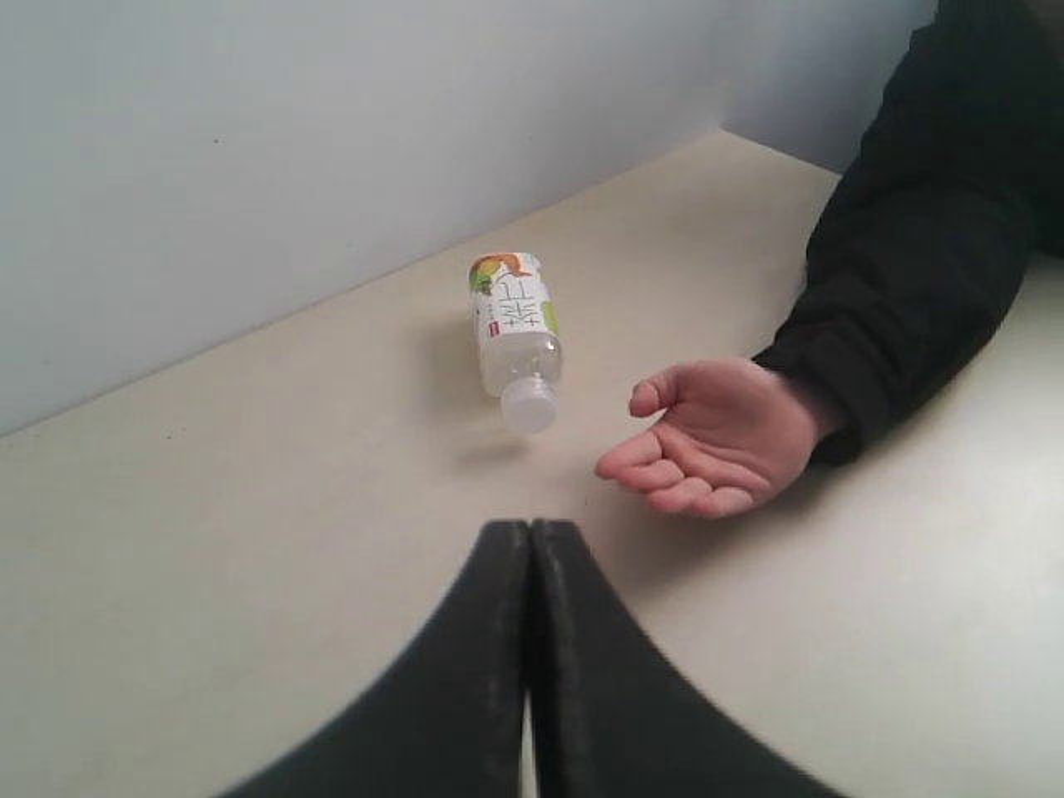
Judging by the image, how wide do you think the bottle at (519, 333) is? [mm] 58 mm
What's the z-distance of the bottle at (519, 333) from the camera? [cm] 59.2 cm
